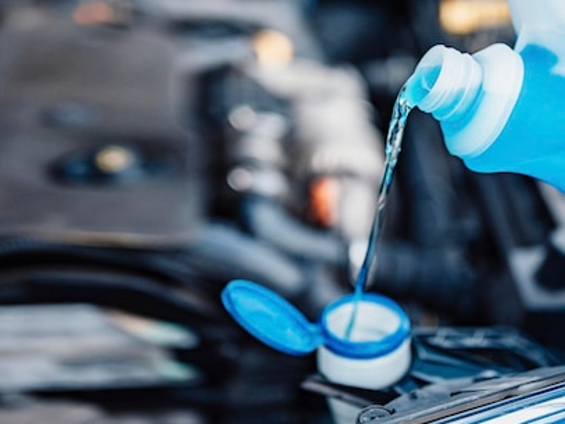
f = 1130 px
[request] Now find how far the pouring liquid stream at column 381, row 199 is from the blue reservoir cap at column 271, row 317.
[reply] 0.084 meters
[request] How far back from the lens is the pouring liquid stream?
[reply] 0.590 meters
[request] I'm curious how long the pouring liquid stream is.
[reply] 0.130 meters
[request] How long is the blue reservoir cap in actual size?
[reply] 0.055 meters
